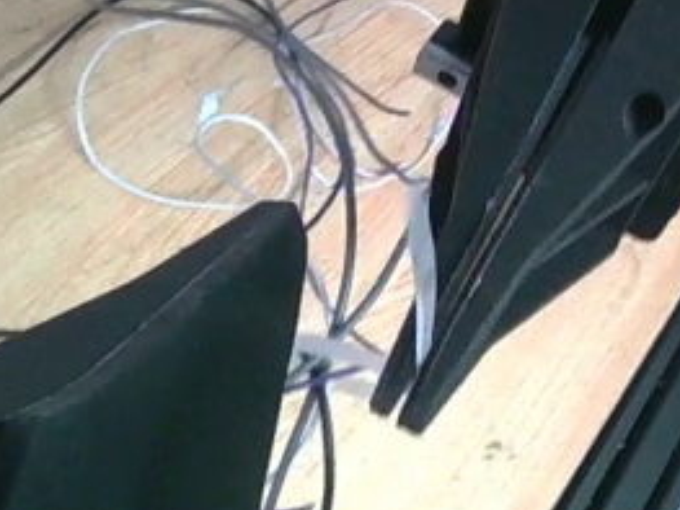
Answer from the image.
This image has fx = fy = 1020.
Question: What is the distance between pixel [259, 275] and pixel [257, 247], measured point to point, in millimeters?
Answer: 4 millimeters

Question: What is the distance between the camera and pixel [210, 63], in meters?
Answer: 0.450 meters

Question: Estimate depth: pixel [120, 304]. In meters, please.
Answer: 0.110 meters

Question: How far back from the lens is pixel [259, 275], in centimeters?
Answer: 13.1 centimeters

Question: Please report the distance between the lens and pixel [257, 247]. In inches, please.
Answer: 5.1 inches

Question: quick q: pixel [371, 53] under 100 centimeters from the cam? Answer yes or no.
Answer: Yes

